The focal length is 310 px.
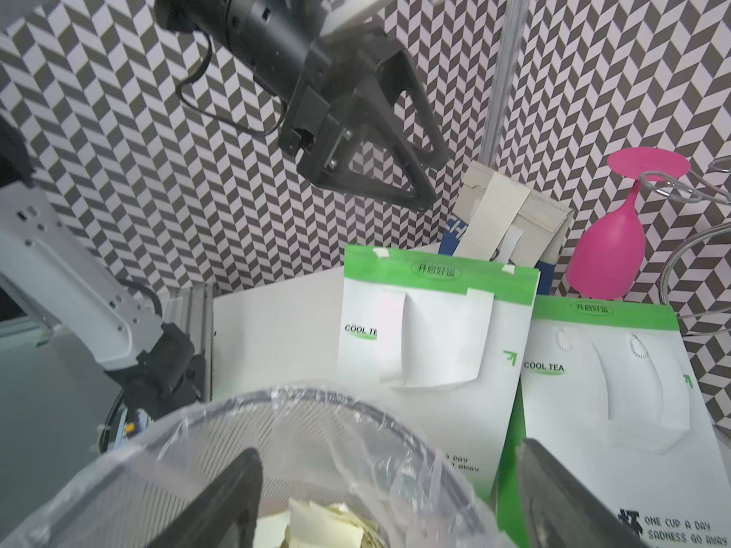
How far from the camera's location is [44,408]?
0.48m

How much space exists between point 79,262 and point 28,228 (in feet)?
0.16

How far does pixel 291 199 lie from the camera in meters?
0.69

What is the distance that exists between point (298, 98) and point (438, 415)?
300mm

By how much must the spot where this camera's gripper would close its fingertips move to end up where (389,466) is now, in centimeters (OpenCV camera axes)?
(0.9, 5.2, 8.4)

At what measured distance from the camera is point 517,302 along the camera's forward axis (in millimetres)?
294

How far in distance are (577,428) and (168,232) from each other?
0.73 metres

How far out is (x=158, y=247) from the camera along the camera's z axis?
0.64 meters

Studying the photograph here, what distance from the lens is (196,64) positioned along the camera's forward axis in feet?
1.69

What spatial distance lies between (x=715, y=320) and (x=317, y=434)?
58.1 centimetres

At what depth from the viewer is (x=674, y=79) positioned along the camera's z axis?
1.458 feet

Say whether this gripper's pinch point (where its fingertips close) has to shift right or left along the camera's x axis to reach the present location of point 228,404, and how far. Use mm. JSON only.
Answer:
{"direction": "left", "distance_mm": 93}

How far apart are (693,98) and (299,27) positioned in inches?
21.65

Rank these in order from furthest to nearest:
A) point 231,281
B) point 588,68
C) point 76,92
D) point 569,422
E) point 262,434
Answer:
point 231,281
point 588,68
point 76,92
point 569,422
point 262,434

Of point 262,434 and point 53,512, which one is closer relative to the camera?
point 53,512

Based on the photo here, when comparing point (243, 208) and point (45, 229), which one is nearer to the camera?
point (45, 229)

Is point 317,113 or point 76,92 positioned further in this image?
point 76,92

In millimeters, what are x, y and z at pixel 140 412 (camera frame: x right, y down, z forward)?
(-331, 191, 442)

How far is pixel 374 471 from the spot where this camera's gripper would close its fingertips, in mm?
109

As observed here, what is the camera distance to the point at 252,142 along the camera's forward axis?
60.5 cm

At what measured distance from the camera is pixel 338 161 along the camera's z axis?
19.6 centimetres

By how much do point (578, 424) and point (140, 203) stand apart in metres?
0.75

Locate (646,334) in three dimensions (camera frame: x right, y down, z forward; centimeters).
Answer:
(31.4, 6.4, 34.2)

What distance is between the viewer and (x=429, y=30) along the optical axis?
0.62 meters

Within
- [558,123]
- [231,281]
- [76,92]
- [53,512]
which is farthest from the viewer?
[231,281]

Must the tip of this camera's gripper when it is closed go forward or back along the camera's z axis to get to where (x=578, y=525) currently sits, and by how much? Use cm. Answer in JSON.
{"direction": "back", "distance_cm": 3.5}

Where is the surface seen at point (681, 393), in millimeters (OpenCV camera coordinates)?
(319, 113, 306)
